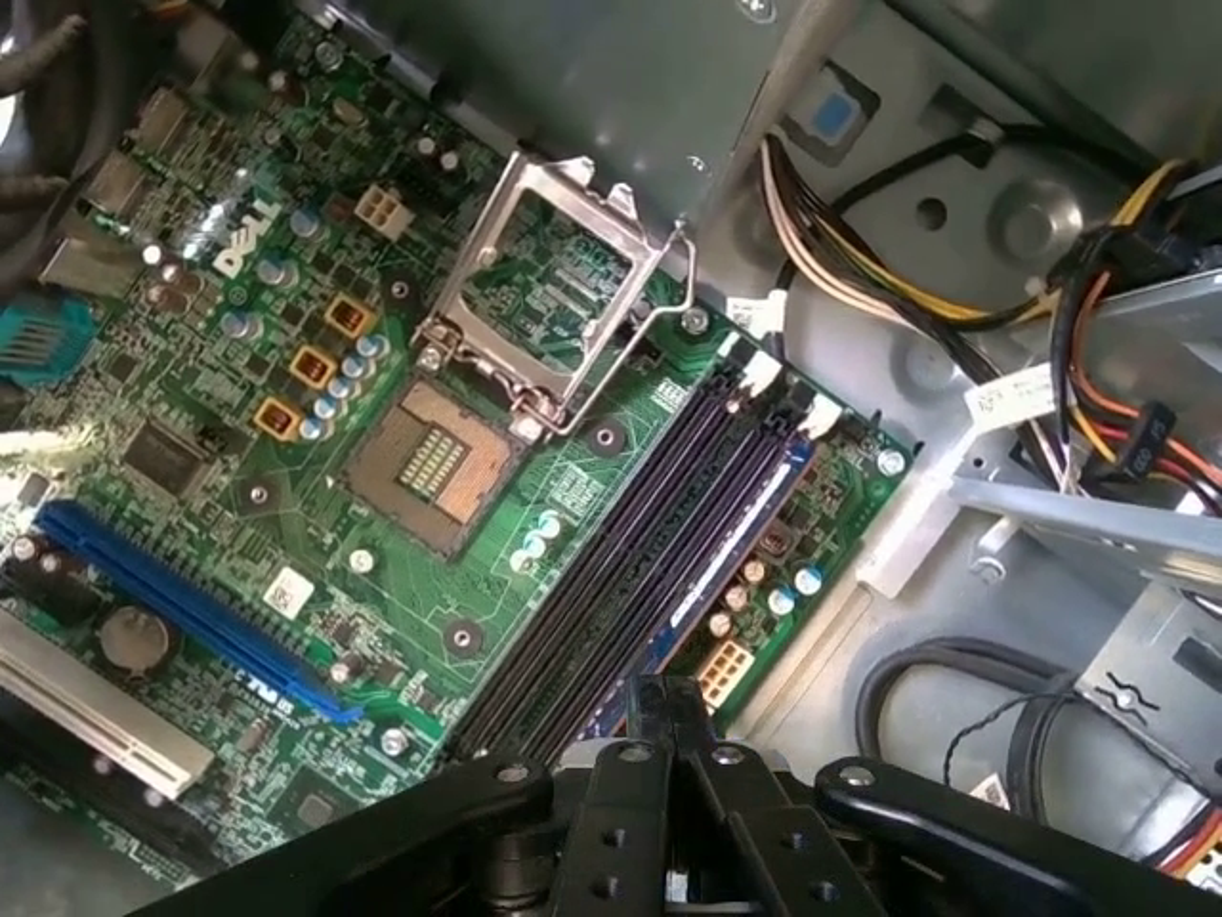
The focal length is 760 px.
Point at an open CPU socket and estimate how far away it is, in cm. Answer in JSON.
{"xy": [432, 453], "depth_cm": 22.5}
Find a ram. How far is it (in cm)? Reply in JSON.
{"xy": [747, 520], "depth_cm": 21.1}
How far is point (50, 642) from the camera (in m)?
0.227
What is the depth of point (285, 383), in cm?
22.4
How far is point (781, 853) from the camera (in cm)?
8.5
